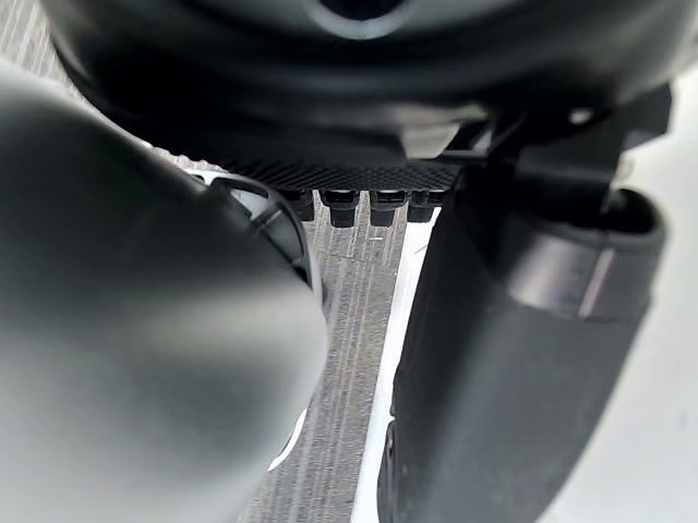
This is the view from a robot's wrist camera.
Say the depth of the point at 261,268. [meters] Return JSON.
Answer:
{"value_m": 0.095}
Does the point at 239,454 appear deeper in the image than the point at 676,284? Return JSON.
Answer:
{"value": false}
For the point at 38,344 and the point at 300,449, which is farther from the camera? Return JSON.
Answer:
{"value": "point at 300,449"}
The point at 38,344 and the point at 261,268: distance (meters)? Return JSON.
Answer:
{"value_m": 0.051}
Would you say the point at 308,184 sits under 0.04 meters away from the camera? Return JSON.
Answer:
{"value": false}
Guess how far the point at 148,392 is from the lens. [meters] Return JSON.
Answer:
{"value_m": 0.085}
dist the point at 239,454 to the point at 676,284 (meters)? Return JSON.
Answer:
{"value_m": 0.186}
